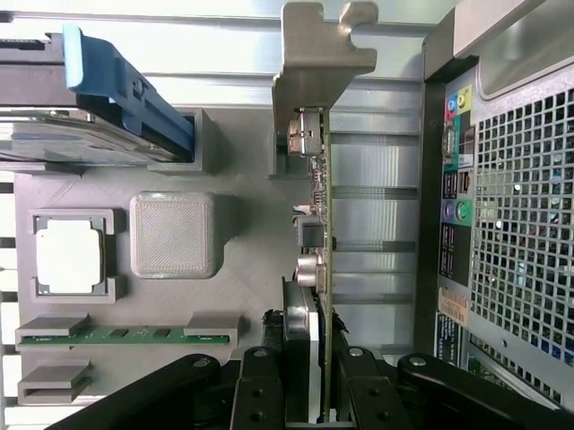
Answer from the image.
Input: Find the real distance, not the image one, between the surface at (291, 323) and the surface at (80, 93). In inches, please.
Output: 3.8
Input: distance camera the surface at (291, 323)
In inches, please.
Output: 4.8
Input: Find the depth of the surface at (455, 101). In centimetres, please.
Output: 22.7
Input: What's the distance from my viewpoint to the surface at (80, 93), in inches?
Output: 3.8
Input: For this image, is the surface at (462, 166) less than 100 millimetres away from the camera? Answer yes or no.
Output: no
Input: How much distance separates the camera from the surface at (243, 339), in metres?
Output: 0.260
